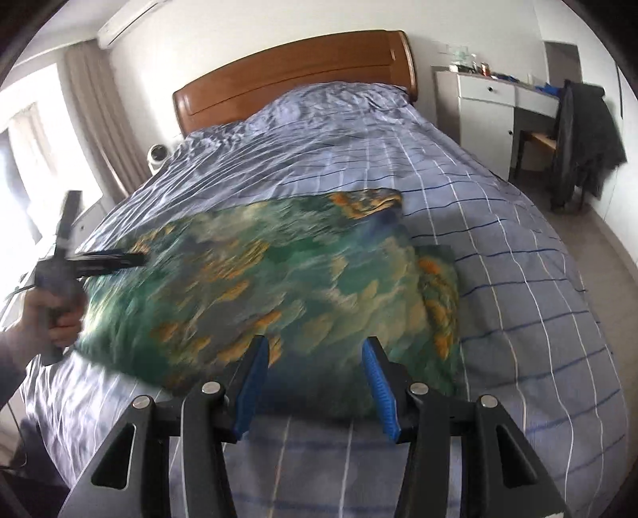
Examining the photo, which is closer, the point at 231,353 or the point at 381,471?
the point at 381,471

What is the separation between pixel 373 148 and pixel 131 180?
2287 mm

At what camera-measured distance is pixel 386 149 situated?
554 millimetres

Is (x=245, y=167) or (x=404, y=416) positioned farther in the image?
(x=245, y=167)

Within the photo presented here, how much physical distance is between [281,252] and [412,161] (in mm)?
385

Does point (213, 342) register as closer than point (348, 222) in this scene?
Yes

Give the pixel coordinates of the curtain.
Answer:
(100, 120)

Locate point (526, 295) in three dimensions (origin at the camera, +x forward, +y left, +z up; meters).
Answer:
(0.178, -0.211, -0.021)

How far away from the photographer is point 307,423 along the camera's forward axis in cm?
14.4

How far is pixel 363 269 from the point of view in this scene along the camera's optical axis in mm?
198

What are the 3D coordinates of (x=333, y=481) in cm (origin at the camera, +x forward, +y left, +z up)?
(10.9, -1.0, -12.6)

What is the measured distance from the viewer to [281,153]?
72.0cm

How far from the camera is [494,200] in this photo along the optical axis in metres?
0.283

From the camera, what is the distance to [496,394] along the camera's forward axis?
132 millimetres

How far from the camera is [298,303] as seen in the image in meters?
0.188

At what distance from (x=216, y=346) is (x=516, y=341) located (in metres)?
0.255

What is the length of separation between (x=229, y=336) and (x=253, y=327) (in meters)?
0.022

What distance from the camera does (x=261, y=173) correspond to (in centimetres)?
59.4
